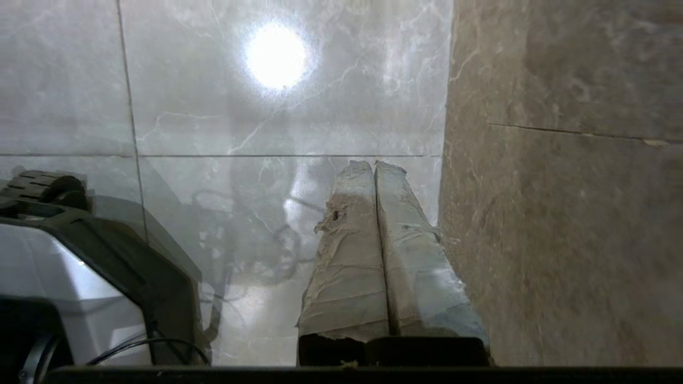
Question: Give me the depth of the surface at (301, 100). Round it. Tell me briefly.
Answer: 58 cm.

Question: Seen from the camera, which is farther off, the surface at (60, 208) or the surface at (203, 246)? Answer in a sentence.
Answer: The surface at (203, 246) is more distant.

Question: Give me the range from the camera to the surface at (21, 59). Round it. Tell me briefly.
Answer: Estimated at 51 cm.

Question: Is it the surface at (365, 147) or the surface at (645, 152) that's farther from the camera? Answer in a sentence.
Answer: The surface at (365, 147) is further away.

